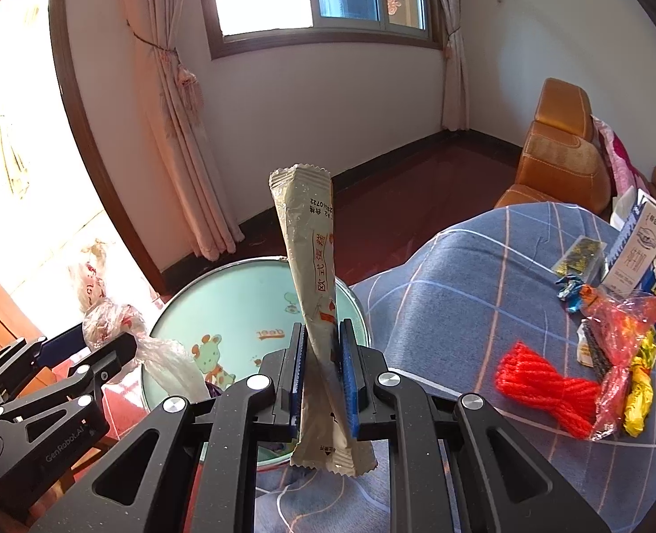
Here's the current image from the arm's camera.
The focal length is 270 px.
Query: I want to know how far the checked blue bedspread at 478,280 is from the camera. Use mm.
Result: 236 millimeters
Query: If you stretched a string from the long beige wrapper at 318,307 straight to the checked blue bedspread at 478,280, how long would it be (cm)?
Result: 19.8 centimeters
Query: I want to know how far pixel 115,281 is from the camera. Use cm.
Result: 112.3 centimeters
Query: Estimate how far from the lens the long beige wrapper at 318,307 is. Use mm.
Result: 106 millimeters
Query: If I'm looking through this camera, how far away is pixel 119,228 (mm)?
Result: 813 millimeters
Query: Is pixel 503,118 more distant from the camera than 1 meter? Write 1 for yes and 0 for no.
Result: 1
